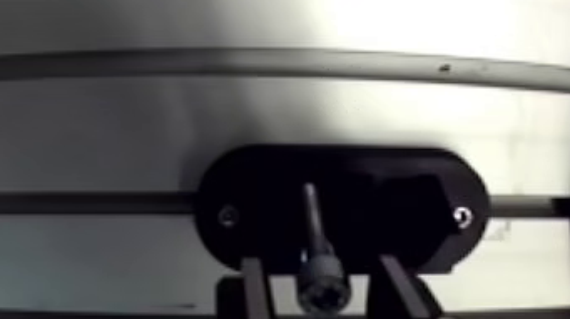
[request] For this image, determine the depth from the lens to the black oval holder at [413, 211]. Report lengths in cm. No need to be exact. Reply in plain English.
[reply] The camera sees the black oval holder at [413, 211] at a depth of 21cm.
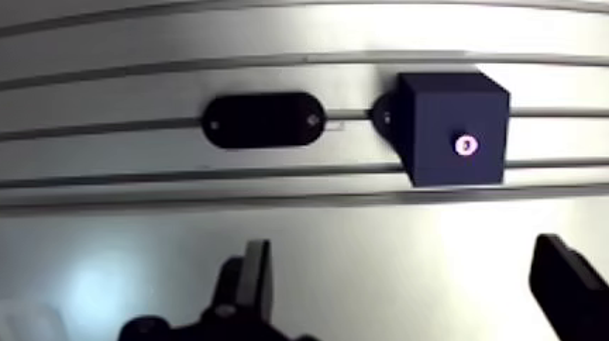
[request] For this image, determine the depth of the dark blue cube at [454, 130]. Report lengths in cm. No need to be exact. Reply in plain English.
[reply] The camera sees the dark blue cube at [454, 130] at a depth of 39cm.
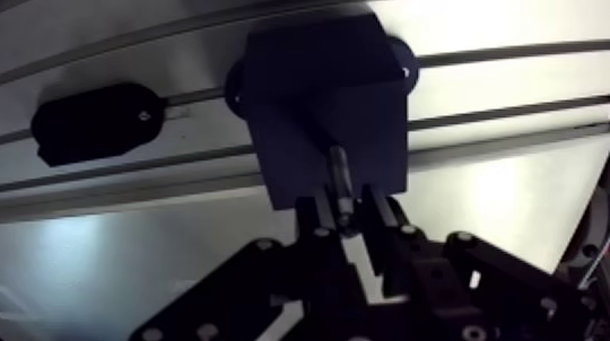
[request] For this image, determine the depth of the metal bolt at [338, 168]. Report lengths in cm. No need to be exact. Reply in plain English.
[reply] The camera sees the metal bolt at [338, 168] at a depth of 20cm.
